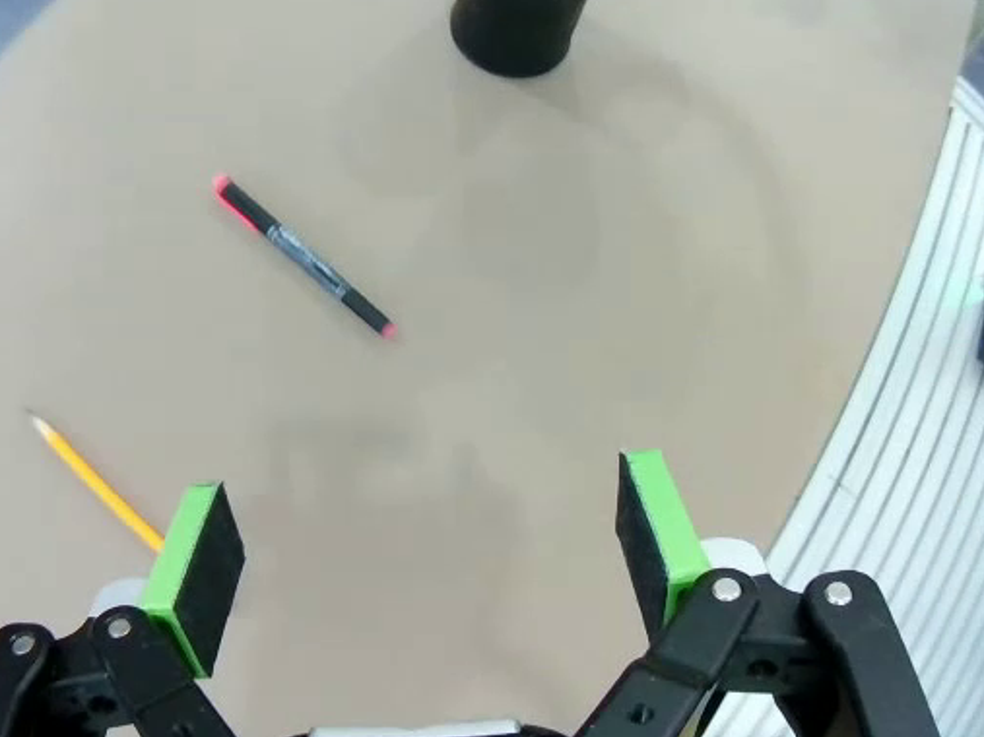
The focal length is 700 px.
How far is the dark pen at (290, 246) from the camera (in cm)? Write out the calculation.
Actual span: about 14.1 cm
Edge pixels: (214, 179), (392, 335)
Span in the image = sqrt((392 - 214)^2 + (335 - 179)^2) = 237 px
Depth = focal length * actual span / span in the image = 700 * 14.1 / 237 = 41.6 cm
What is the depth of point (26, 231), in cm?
39.6
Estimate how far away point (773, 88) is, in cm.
45.5
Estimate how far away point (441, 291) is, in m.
0.403
